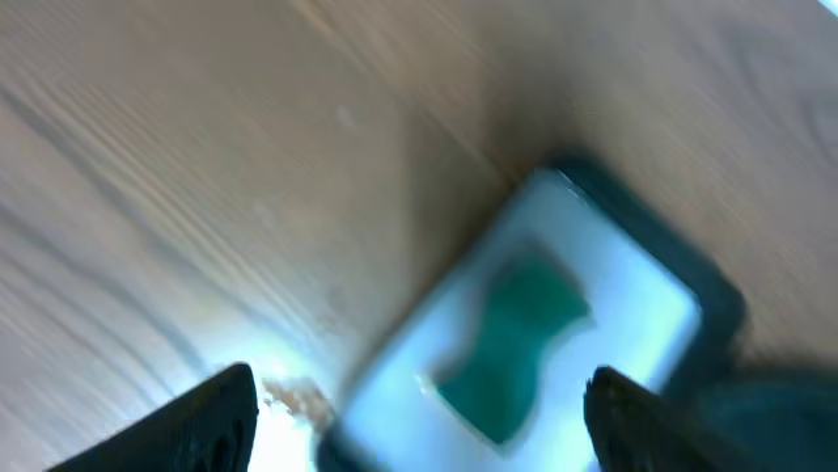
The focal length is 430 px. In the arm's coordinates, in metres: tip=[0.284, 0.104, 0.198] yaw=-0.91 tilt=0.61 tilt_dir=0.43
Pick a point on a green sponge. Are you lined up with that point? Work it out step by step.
Green sponge: pixel (533, 306)
Spot straight below the gripper: (371, 323)
Gap right in the picture ≈ 0.106 m
Gap up in the picture ≈ 0.014 m
Picture right, in the arm's axes = (cos(yaw), sin(yaw)) = (cos(-0.91), sin(-0.91)) = (0.614, -0.790)
Picture up, in the arm's axes = (-sin(yaw), cos(yaw)) = (0.790, 0.614)
Move = gap right · picture right + gap up · picture up = 0.106 · (0.614, -0.790) + 0.014 · (0.790, 0.614) = (0.076, -0.075) m
New position = tip + move = (0.284, 0.104) + (0.076, -0.075) = (0.360, 0.029) m
Length of the move = √(0.076² + (-0.075)²) = 0.107 m
Lined up (within 0.02 m)? 0.107 ≥ 0.02, so no
